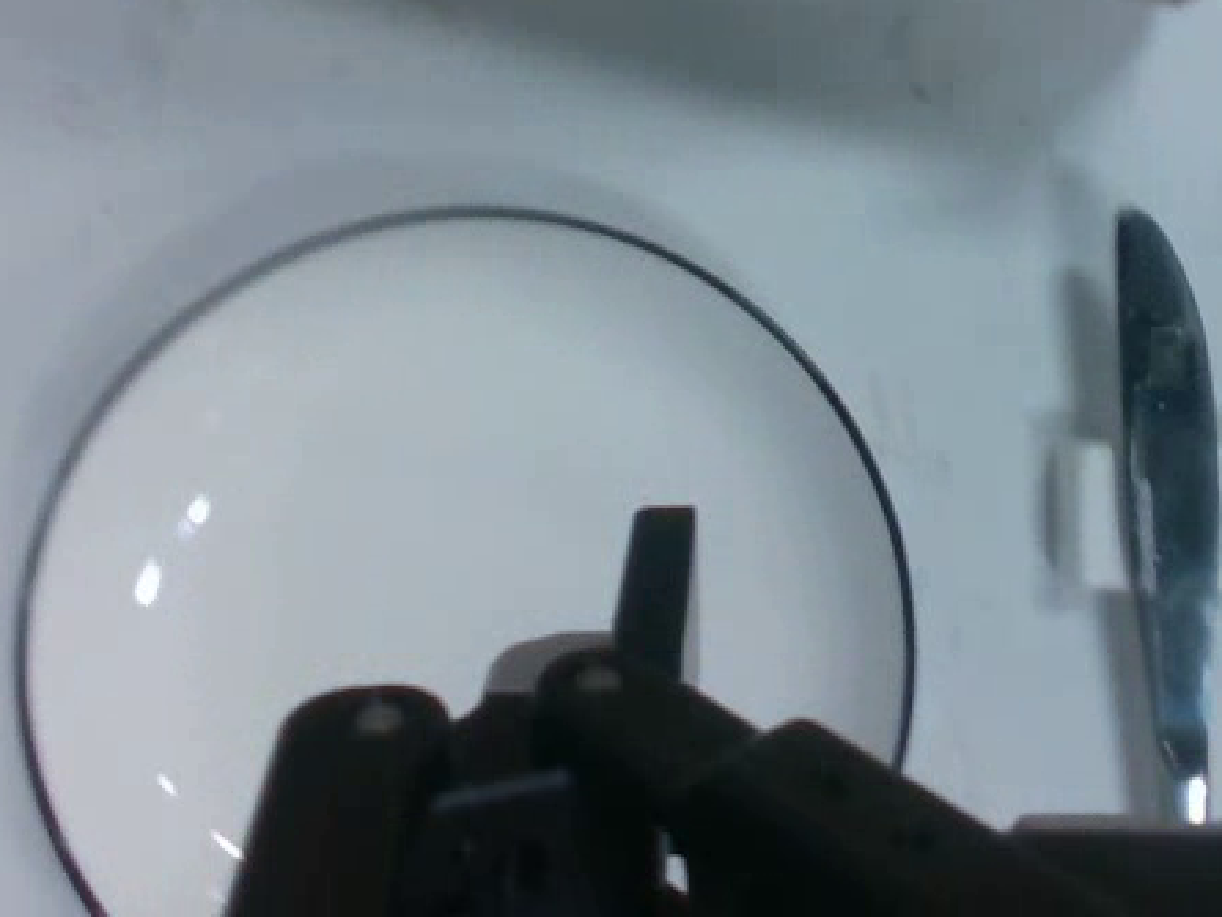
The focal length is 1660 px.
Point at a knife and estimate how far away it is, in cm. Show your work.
Location: (1171, 503)
Edge pixels: (1124, 518), (1218, 516)
Apparent span = sqrt((1218 - 1124)^2 + (518 - 516)^2) = 94 px
Real span: about 1.8 cm
Depth = focal length * real span / apparent span = 1660 * 1.8 / 94 = 31.8 cm
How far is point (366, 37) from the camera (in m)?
0.366
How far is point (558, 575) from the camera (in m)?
0.355
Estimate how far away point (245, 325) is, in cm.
34.7
